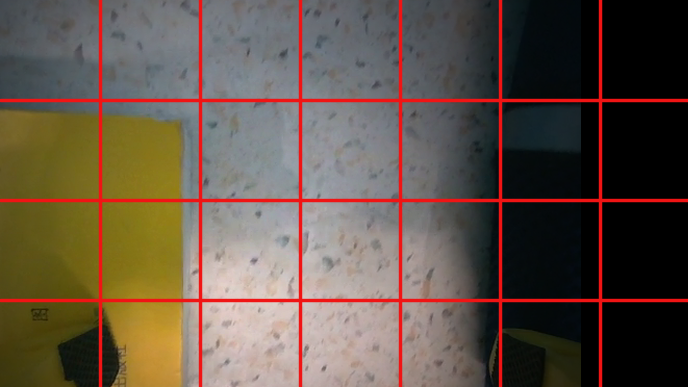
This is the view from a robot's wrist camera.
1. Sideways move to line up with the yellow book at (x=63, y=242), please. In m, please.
Close to 0.051 metres left.
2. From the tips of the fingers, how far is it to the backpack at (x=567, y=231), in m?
Approximately 0.070 metres.
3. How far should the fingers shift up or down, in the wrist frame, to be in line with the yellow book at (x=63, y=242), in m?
Offset is 0.025 metres up.
